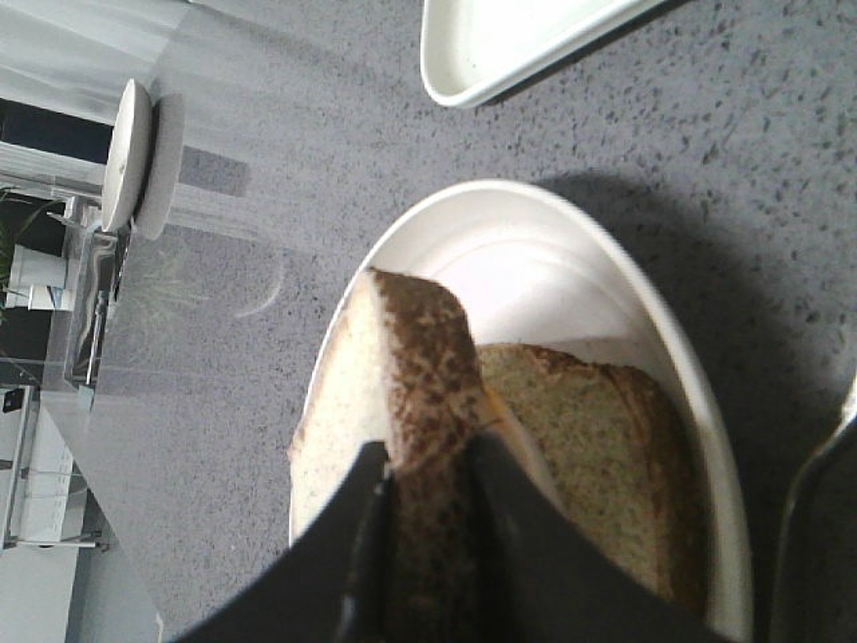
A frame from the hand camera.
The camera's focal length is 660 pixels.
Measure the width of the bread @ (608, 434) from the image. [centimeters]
2.8 centimeters.
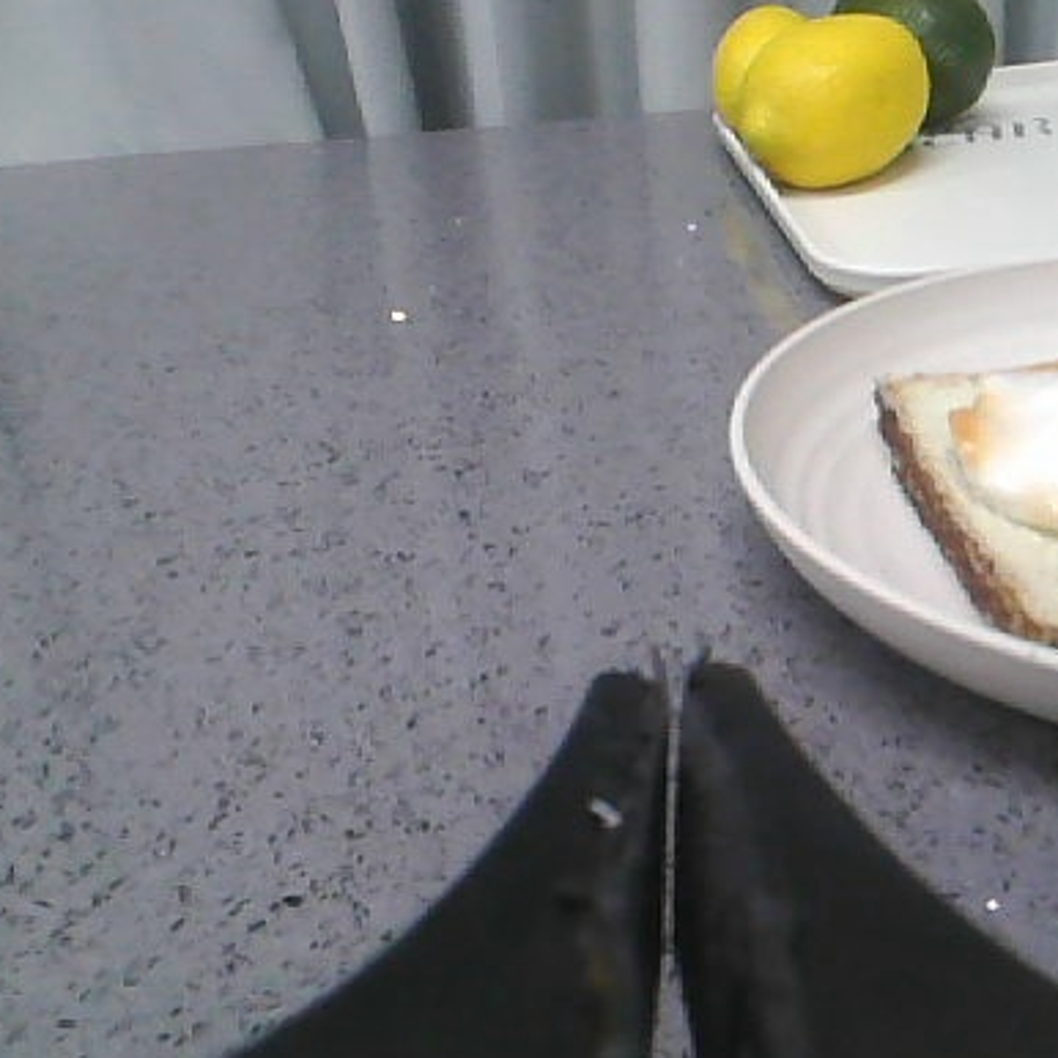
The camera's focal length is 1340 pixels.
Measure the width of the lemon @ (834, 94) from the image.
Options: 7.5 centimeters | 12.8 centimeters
7.5 centimeters
